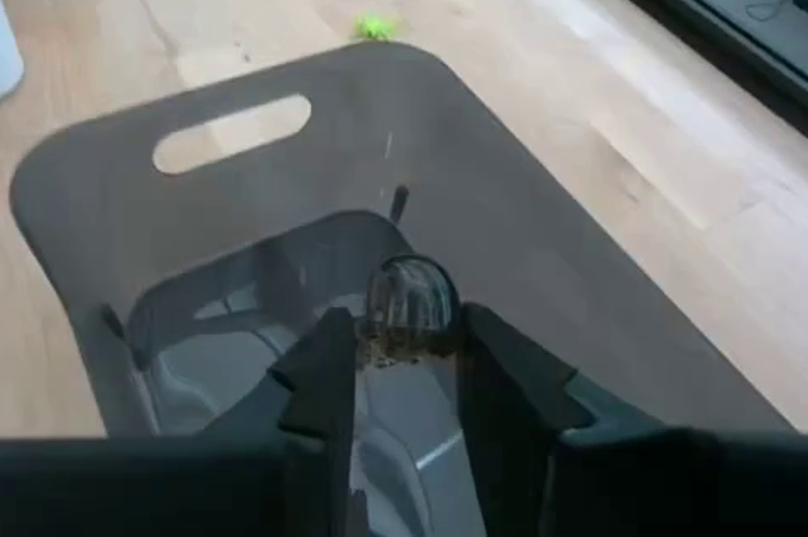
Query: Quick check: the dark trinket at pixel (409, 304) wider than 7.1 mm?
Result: Yes.
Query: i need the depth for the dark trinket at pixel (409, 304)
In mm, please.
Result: Around 100 mm.
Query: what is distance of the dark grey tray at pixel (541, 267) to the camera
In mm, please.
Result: Around 172 mm.
